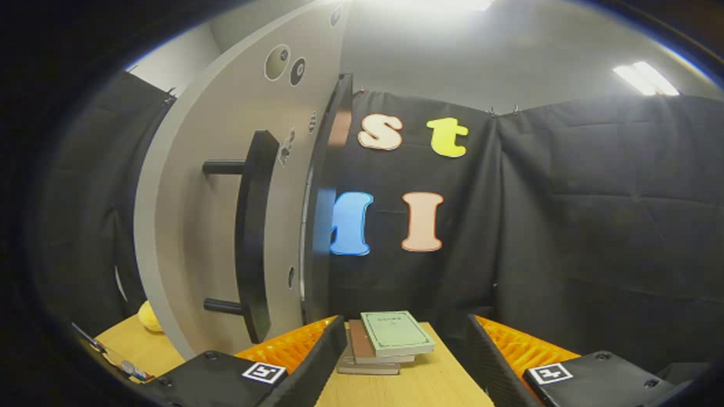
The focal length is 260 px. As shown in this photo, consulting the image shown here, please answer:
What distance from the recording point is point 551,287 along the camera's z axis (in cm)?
63.7

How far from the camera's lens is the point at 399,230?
3.259 feet

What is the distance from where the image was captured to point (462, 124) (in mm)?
1020

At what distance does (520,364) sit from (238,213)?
0.13 meters

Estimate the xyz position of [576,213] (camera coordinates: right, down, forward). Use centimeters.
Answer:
(65.8, -0.3, 59.1)

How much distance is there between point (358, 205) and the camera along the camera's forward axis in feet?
3.22

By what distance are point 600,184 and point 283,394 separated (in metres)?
0.87

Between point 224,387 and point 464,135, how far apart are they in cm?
115.0

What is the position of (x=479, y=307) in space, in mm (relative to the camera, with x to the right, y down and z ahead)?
(521, 511, 956)

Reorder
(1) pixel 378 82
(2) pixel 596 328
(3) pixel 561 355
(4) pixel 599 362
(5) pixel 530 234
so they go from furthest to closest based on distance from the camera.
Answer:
(1) pixel 378 82
(5) pixel 530 234
(2) pixel 596 328
(3) pixel 561 355
(4) pixel 599 362

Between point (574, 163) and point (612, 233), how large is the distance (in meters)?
0.29

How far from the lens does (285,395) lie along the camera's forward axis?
6.0 cm

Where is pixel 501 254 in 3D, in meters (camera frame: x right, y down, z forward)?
(0.562, 0.214, 0.901)

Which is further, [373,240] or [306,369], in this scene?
[373,240]

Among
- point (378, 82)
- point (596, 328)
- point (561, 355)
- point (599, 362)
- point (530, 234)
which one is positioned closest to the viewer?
point (599, 362)

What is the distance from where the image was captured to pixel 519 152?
0.86 metres

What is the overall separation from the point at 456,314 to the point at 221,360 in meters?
1.14

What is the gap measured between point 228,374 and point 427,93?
1.28m

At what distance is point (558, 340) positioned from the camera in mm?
542

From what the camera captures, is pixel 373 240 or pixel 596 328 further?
pixel 373 240

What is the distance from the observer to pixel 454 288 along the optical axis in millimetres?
986

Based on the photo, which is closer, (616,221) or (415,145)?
(616,221)

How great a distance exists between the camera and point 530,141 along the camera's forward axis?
2.640 feet
